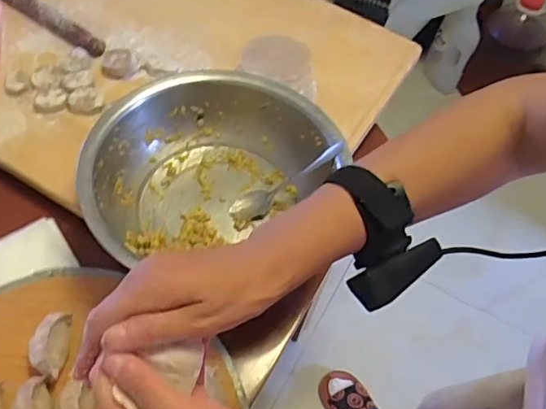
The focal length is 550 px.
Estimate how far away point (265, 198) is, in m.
0.665
